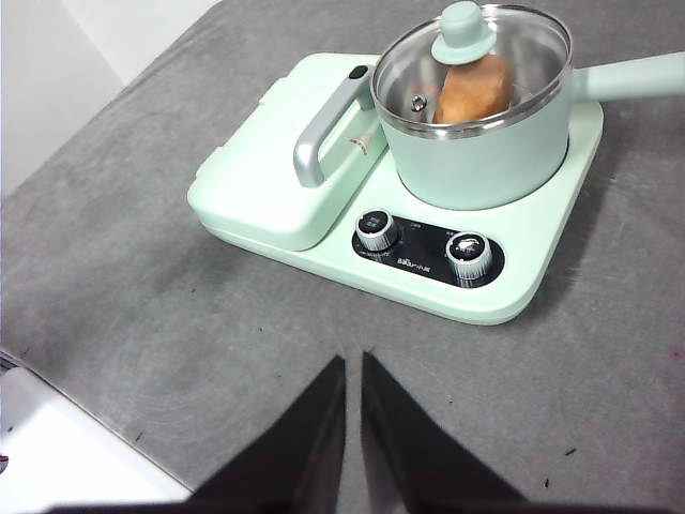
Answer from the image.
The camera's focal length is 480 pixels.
Seen from the camera, the curved silver handle seen at (309,144) lies at a depth of 17 inches.
Seen from the camera, the dark panel seen at (428,252) lies at a depth of 16 inches.
Seen from the camera, point (560,112) lies at a depth of 14 inches.
Seen from the camera, the potato seen at (475,91) lies at a depth of 15 inches.
Seen from the camera, point (596,440) lies at a depth of 13 inches.
Seen from the camera, the lid seen at (471,67) lies at a depth of 15 inches.
